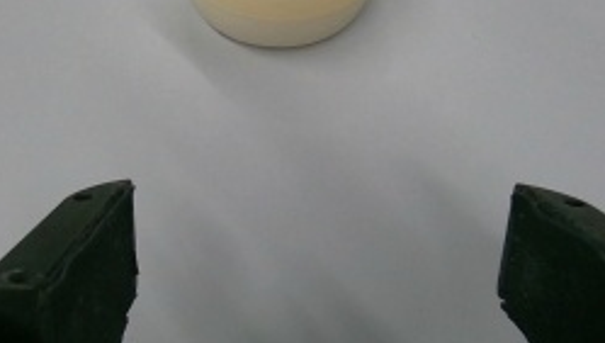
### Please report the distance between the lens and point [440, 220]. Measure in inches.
5.9 inches.

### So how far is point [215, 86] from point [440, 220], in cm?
8.0 centimeters.

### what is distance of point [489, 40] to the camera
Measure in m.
0.182 meters.

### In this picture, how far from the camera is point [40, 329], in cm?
6.1 centimeters.

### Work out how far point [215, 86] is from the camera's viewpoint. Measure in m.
0.168 meters.

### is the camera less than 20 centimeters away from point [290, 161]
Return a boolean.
True

